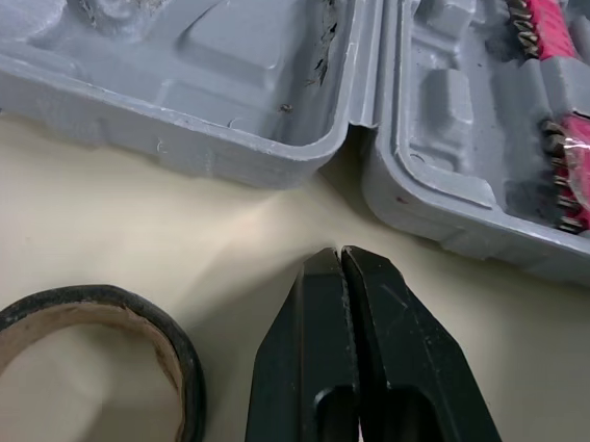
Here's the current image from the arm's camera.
From the viewpoint of this photo, pixel (264,197) is four inches away.
From the look of it, pixel (6,249) is three inches from the camera.
The Euclidean distance from pixel (432,134) to pixel (213,336) measures three inches.
Pixel (213,336) is at a depth of three inches.
